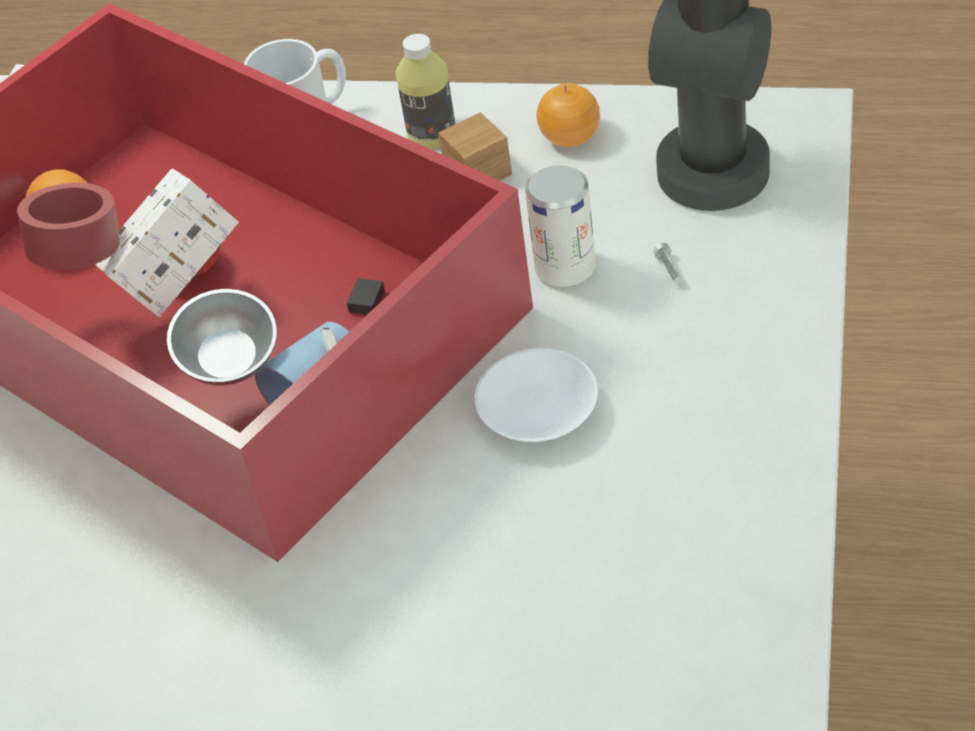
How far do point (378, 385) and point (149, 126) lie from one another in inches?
24.60

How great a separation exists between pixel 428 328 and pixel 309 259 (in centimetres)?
28.4

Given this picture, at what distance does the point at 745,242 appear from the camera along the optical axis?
76.65 inches

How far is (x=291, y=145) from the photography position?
199.8 cm

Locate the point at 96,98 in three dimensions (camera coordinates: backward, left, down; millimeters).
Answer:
(-2110, 456, -311)

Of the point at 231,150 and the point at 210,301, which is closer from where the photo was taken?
the point at 210,301

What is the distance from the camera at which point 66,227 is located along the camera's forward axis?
5.949 feet

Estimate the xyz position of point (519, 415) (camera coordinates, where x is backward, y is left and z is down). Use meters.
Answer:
(-1.811, -0.032, 0.050)

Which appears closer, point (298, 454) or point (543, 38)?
point (298, 454)

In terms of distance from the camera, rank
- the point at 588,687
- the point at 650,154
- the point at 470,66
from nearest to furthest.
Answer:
1. the point at 588,687
2. the point at 650,154
3. the point at 470,66

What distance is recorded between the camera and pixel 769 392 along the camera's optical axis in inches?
70.89

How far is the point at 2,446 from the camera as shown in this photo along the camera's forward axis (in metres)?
1.866

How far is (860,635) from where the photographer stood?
2.456m

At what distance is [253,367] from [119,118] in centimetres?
53.1

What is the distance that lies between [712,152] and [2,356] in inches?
30.65

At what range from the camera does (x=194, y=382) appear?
1.893m

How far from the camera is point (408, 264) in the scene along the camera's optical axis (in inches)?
77.84
